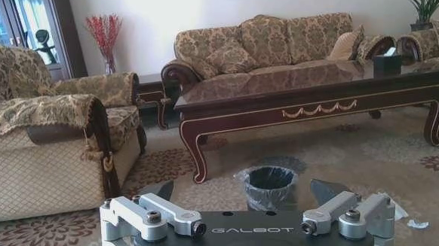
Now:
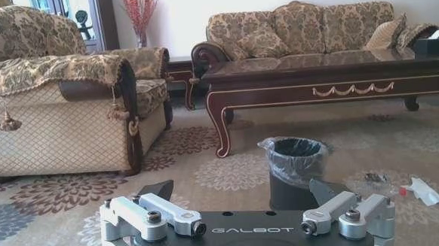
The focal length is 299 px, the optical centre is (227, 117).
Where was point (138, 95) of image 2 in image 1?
[110, 129]
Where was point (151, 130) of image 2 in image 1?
[126, 159]
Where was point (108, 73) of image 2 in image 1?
[78, 115]
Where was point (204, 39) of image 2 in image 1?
[173, 57]
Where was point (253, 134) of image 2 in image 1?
[227, 155]
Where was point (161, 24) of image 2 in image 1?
[128, 43]
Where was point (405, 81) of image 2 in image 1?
[366, 98]
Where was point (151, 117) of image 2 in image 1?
[125, 147]
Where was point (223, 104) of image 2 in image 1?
[197, 131]
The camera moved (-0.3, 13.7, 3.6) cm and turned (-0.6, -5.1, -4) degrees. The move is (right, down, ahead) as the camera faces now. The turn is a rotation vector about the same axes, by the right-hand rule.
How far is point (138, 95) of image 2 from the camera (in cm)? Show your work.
Same point in image 1: (110, 129)
Lens distortion: small
Corrected for the turn = (110, 129) rotated by (0.6, 5.1, 4) degrees = (139, 119)
Disparity in y = 119 − 95 = 24 px
Pixels from centre = 119 − 117 = 2 px
Depth = (focal length × move down − pixels from centre × move ahead) ÷ disparity = (299 × 13.7 − 2 × 3.6) ÷ 24 = (4096.3 − 7.2) ÷ 24 = 4089.1 ÷ 24 = 170.4 cm
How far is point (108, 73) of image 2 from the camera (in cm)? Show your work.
Same point in image 1: (78, 115)
Lens distortion: small
Corrected for the turn = (78, 115) rotated by (0.6, 5.1, 4) degrees = (110, 103)
Disparity in y = 103 − 73 = 30 px
Pixels from centre = 103 − 117 = -14 px
Depth = (focal length × move down − pixels from centre × move ahead) ÷ disparity = (299 × 13.7 − (-14) × 3.6) ÷ 30 = (4096.3 − (-50.4)) ÷ 30 = 4146.7 ÷ 30 = 138.2 cm
